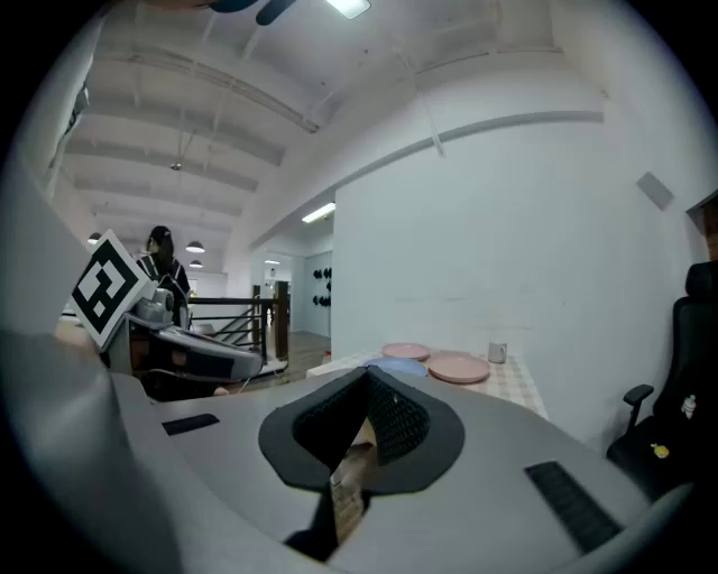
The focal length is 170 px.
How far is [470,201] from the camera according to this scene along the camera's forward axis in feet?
2.655

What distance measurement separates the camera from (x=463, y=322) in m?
0.809

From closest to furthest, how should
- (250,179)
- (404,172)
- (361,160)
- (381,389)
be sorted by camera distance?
(381,389) < (404,172) < (361,160) < (250,179)

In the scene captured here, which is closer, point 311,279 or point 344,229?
point 344,229

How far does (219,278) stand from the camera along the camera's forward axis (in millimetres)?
4662

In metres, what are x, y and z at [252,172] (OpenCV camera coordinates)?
(-2.556, -2.567, 3.013)

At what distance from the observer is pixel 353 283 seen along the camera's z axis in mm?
1312

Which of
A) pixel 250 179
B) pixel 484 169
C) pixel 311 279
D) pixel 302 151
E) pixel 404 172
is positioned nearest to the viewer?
pixel 484 169

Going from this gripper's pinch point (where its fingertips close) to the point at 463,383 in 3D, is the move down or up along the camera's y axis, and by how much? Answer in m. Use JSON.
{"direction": "down", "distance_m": 0.282}

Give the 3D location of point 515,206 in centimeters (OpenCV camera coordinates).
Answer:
(77.5, -40.5, 66.0)

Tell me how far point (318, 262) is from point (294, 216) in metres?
2.626

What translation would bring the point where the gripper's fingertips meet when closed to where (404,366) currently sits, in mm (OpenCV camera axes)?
(163, 273, 526)

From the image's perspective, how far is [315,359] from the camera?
2731 millimetres

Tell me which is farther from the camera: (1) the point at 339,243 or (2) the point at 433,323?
(1) the point at 339,243

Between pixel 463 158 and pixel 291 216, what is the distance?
2095 millimetres

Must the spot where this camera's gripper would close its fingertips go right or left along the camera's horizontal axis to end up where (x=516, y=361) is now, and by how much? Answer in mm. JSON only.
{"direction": "right", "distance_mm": 681}

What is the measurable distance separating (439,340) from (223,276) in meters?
6.463

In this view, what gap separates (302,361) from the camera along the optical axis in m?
2.565

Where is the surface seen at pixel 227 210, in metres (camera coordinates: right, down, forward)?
(-4.221, -2.283, 4.081)

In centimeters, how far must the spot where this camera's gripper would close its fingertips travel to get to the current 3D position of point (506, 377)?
68.9

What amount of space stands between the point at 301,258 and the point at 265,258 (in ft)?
3.551

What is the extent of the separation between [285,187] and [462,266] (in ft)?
8.743

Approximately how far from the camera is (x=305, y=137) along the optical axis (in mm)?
2151

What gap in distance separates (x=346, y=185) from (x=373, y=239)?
692 millimetres

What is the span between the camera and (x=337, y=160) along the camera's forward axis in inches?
59.48

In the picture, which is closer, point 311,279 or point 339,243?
point 339,243

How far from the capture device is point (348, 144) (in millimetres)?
1435
